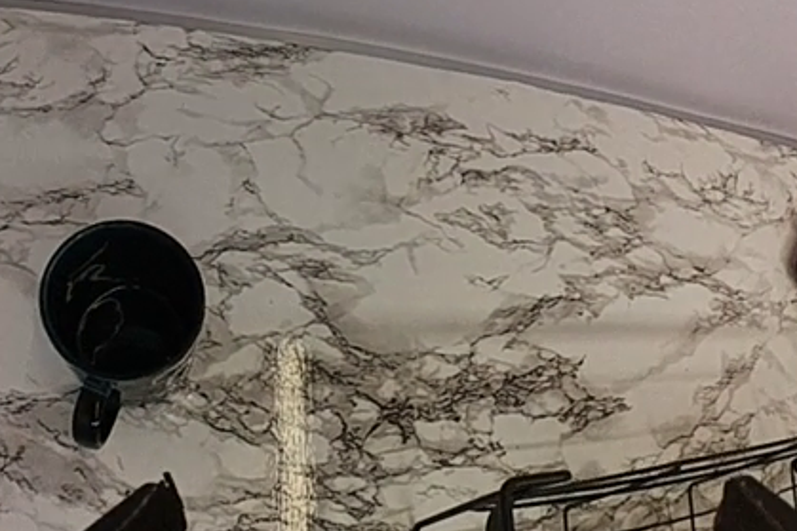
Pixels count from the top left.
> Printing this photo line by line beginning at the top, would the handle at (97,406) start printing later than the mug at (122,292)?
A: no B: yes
B
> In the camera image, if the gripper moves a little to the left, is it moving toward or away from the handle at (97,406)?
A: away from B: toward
B
